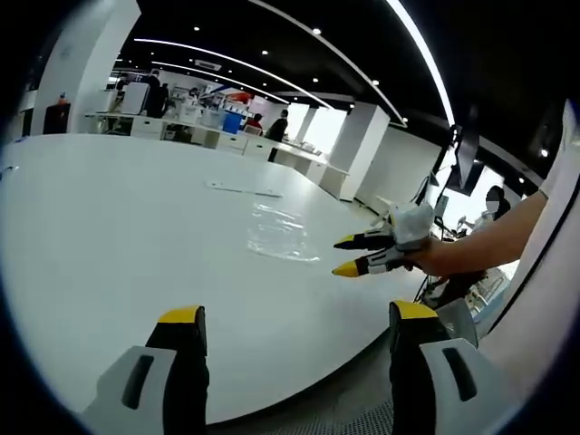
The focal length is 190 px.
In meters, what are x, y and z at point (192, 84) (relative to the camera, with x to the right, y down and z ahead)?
(-3.474, -4.492, 4.629)

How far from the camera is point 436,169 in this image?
0.83m

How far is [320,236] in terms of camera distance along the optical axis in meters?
0.57

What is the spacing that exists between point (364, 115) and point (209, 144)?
344.3 centimetres

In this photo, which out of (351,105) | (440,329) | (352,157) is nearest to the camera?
(440,329)

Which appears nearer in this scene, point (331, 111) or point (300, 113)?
point (331, 111)

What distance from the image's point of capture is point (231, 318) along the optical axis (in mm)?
224

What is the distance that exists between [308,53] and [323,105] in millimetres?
2566

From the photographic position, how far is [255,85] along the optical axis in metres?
5.36

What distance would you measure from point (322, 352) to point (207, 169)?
0.72 meters

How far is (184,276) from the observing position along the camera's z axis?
24.7cm

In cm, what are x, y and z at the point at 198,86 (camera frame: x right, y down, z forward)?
(-330.9, -445.6, 477.0)

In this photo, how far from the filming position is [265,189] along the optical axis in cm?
73.4

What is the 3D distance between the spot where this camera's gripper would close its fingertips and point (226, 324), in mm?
154

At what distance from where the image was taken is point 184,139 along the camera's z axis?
399.0 cm

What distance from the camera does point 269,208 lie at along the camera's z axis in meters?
0.59

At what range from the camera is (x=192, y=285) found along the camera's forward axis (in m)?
0.24

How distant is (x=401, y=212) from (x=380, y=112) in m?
4.60

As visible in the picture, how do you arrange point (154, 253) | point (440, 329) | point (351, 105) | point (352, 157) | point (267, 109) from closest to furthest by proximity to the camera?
point (440, 329)
point (154, 253)
point (352, 157)
point (351, 105)
point (267, 109)

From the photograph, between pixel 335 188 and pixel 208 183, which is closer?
pixel 208 183

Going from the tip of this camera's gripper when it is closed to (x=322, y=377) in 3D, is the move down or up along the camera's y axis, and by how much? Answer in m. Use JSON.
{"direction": "down", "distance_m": 0.159}

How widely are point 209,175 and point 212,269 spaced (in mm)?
463

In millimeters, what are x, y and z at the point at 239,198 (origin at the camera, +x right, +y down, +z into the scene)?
(-172, -61, 574)

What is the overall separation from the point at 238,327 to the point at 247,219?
0.993ft

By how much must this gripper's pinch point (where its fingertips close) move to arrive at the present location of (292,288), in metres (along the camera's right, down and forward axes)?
(-0.003, 0.077, 0.204)

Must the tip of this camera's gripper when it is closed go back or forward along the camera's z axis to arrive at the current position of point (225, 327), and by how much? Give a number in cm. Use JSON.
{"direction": "forward", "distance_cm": 8.3}

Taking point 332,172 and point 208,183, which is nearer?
point 208,183
